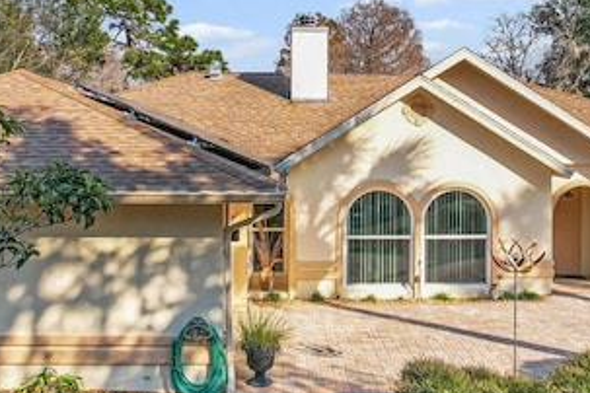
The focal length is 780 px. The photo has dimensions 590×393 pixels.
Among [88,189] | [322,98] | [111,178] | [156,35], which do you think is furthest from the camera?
[156,35]

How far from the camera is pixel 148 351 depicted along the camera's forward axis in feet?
31.8

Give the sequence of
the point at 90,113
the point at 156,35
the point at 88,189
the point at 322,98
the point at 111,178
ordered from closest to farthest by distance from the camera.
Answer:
1. the point at 88,189
2. the point at 111,178
3. the point at 90,113
4. the point at 322,98
5. the point at 156,35

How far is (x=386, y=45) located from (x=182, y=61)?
12.8 m

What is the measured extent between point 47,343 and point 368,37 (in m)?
40.0

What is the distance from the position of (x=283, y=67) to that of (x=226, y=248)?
36.1 meters

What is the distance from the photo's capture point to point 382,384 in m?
10.2

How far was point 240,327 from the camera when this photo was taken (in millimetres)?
11747

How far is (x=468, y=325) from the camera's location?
1349 centimetres

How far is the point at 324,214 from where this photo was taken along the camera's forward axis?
15964 millimetres

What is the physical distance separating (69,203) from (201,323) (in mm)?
2546

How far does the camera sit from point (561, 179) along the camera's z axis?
1703cm

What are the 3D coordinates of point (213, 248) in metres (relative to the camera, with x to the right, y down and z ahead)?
(-0.94, 0.60, 9.64)

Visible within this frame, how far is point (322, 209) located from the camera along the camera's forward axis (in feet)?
52.4

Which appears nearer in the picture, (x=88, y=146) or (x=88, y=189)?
(x=88, y=189)

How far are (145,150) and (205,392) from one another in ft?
9.83

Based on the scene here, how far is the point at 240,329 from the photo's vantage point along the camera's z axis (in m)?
11.7

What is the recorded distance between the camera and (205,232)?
964cm

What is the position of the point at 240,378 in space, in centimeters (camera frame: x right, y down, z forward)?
(-65, 231, 1046)

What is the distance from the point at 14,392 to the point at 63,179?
10.1 ft

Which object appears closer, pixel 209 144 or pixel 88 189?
pixel 88 189

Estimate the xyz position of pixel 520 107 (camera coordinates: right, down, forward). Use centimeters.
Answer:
(532, -207, 1770)
